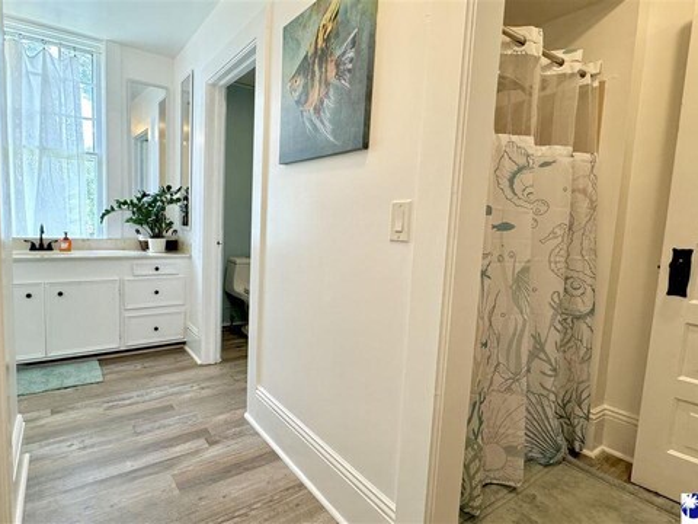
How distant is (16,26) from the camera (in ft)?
8.26

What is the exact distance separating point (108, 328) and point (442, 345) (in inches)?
104

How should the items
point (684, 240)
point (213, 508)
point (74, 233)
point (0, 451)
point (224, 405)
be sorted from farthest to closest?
point (74, 233) > point (224, 405) > point (684, 240) > point (213, 508) > point (0, 451)

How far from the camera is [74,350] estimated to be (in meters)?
2.59

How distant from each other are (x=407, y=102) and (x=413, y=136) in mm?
110

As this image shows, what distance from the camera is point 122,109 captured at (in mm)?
3012

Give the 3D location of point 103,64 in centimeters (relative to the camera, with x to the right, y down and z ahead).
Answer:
(-199, -160, 290)

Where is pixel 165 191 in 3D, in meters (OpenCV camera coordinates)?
(-1.53, -0.58, 3.00)

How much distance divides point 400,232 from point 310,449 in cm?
103

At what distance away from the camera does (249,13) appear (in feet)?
6.72

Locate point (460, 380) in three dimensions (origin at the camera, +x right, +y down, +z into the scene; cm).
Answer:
(31, 34, 114)

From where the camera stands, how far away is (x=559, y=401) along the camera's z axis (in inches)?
81.3

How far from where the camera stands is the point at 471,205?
3.55 feet

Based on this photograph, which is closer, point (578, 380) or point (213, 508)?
point (213, 508)

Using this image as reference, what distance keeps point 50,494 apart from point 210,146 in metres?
2.12

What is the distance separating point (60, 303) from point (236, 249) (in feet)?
5.15

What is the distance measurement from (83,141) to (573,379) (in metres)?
3.70

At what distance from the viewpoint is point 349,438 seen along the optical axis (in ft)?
4.74

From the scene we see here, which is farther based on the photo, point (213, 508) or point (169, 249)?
point (169, 249)

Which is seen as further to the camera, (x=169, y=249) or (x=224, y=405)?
(x=169, y=249)

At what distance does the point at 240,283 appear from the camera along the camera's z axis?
349 cm

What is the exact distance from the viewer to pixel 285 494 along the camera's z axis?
5.14 ft

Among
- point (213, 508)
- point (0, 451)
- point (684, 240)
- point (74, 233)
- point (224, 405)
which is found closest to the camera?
point (0, 451)
